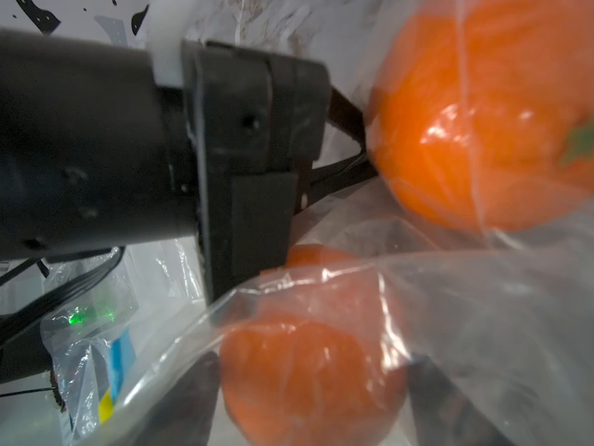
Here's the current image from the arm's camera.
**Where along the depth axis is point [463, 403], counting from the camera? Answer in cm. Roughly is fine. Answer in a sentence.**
Point [463, 403] appears at a camera distance of 7 cm.

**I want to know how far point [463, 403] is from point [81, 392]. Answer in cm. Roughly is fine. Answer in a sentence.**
As the crow flies, point [463, 403] to point [81, 392] is 36 cm.

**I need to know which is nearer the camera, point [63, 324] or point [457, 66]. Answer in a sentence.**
Looking at point [63, 324] and point [457, 66], what sits nearer the lens is point [457, 66].

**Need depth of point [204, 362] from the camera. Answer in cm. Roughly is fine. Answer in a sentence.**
The picture puts point [204, 362] at a depth of 8 cm.

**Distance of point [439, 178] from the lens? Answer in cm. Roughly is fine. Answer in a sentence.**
The distance between the lens and point [439, 178] is 7 cm.

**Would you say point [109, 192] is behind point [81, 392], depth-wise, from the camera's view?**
No

